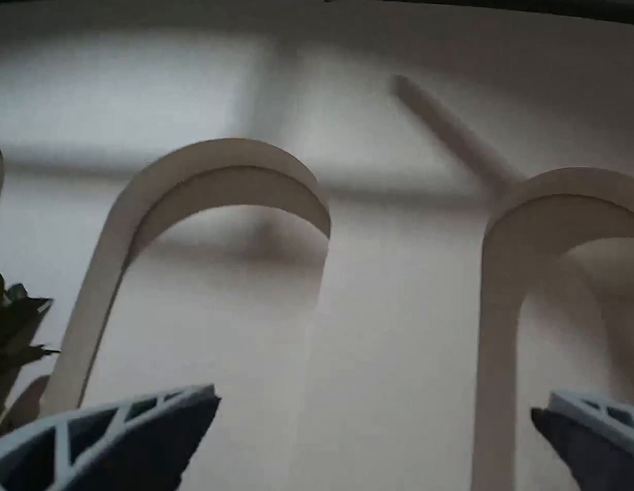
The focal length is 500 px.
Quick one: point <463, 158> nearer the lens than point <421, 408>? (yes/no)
No
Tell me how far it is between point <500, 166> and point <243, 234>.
Estimated: 0.97m.
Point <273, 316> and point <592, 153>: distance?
Somewhere around 1.27m.
